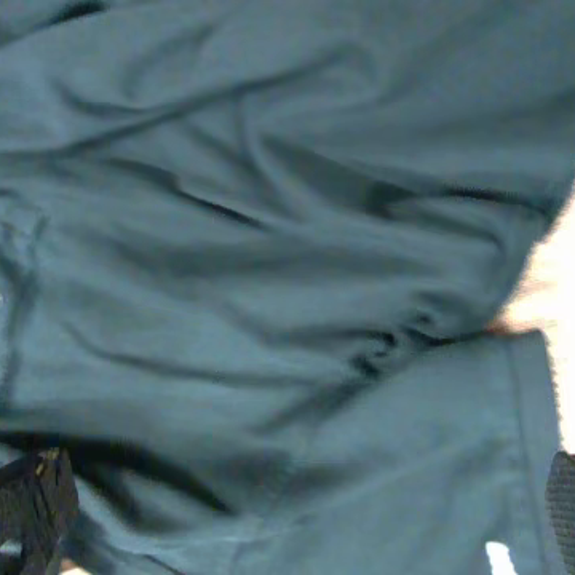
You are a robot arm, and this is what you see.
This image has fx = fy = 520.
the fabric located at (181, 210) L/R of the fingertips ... Left
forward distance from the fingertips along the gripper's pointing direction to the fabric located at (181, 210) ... 6.0in
